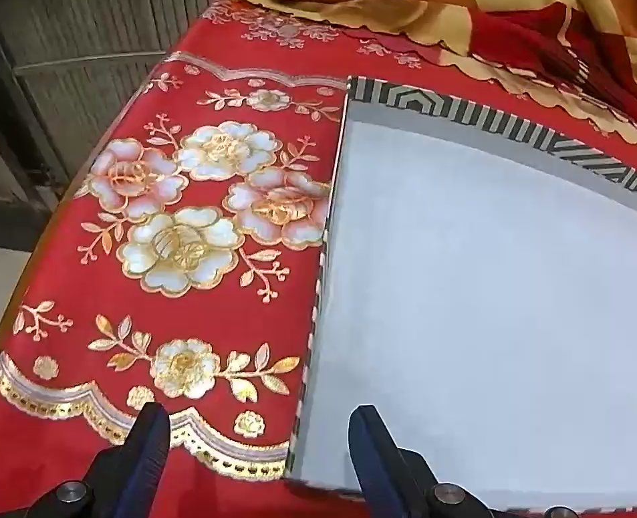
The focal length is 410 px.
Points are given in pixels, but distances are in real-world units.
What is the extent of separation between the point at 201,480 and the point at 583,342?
8.37 inches

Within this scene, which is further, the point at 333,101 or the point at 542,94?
the point at 542,94

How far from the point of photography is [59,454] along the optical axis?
0.460 ft

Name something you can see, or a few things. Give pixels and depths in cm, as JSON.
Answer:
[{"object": "red embroidered tablecloth", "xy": [196, 308], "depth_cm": 18.9}]

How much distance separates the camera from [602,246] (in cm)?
23.9

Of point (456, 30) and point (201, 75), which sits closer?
point (201, 75)

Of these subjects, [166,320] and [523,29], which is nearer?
[166,320]

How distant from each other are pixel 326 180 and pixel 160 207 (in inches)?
3.80

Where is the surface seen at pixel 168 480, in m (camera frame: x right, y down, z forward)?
(-0.060, 0.091, 0.144)

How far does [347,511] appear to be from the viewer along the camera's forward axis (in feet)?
0.478

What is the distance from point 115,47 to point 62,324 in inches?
30.41

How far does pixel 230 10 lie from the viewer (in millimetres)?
360

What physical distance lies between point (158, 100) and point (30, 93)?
0.862 m

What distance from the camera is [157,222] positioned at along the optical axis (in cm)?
21.3

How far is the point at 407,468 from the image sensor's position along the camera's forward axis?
0.084 meters

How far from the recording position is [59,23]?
63.8cm

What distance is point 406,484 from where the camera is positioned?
7.9 cm

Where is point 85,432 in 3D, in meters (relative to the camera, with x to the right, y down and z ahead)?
(-0.102, 0.075, 0.149)
